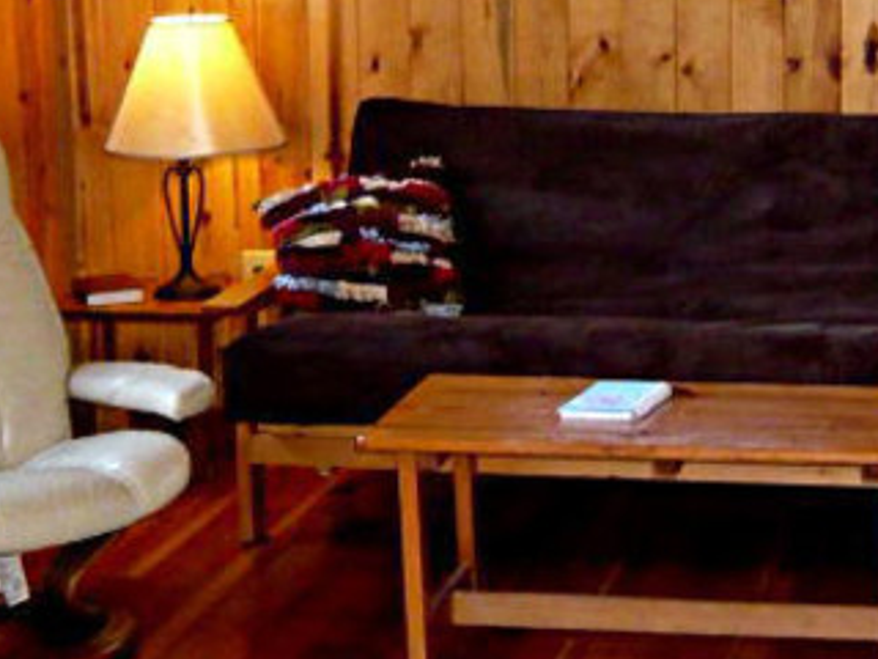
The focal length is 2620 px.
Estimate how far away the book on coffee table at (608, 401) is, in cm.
462.9
